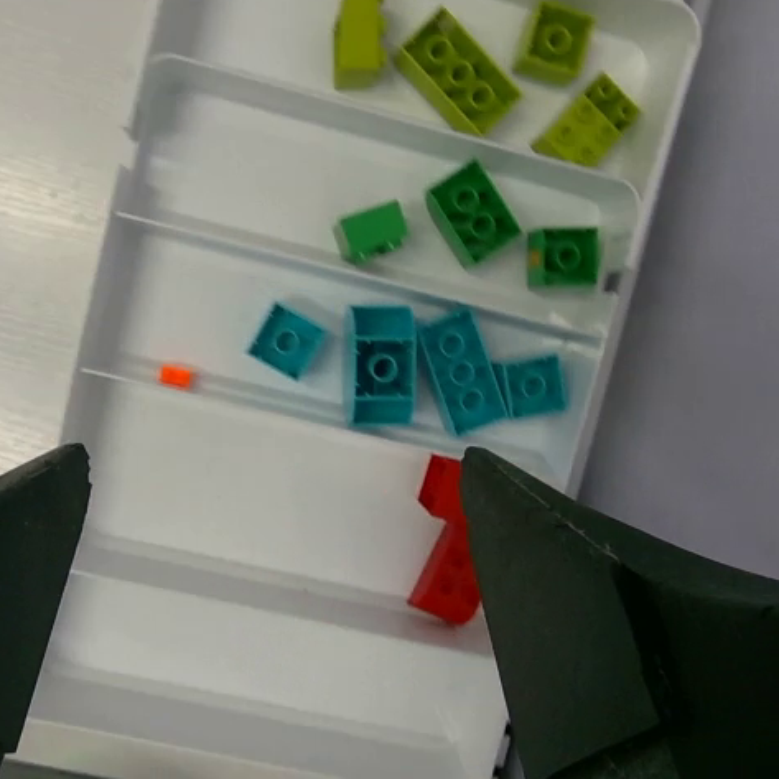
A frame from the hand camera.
Taking image rows numbered from the top, is the row of the red lego located at 440,489 minus the row of the small green lego located at 554,45 negative or positive?
positive

If a pan meant to centre the white tray located at 236,621 went the right way but far too far, which edge of the view would the white tray located at 236,621 drift toward, left or right?
right

